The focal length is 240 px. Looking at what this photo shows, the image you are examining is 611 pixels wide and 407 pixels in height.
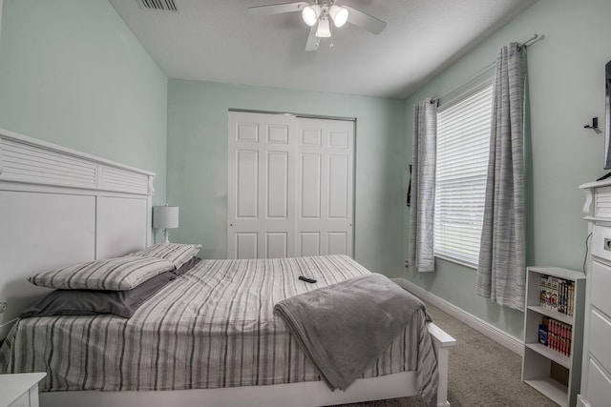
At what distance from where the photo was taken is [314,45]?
205 centimetres

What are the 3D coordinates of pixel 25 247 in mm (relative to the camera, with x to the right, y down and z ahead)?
(-1420, 223, 1228)

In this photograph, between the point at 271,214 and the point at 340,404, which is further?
the point at 271,214

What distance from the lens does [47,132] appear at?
1.40 meters

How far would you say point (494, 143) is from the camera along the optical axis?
2.06 m

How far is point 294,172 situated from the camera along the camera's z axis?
3420 millimetres

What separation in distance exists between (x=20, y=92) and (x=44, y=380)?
1416 millimetres

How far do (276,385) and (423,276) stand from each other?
262 cm

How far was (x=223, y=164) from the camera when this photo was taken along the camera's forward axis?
10.7 feet

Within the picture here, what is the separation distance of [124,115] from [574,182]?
11.6 feet

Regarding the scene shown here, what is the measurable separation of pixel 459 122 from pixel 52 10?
3.43m

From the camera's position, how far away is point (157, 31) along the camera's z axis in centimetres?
227

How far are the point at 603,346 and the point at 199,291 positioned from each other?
2.12 meters

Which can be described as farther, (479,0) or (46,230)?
(479,0)

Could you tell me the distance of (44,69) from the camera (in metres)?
1.37

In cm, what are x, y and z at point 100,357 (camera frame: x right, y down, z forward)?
(-96, 72, 113)

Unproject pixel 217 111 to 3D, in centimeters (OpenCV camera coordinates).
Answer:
(-117, -123, 321)

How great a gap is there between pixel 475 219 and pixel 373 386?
76.4 inches

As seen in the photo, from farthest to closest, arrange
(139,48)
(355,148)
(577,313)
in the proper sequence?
(355,148)
(139,48)
(577,313)

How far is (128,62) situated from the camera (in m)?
2.22

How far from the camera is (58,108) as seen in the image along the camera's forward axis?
58.0 inches

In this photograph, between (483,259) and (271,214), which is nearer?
(483,259)

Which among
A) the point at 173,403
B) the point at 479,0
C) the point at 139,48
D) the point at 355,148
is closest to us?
the point at 173,403
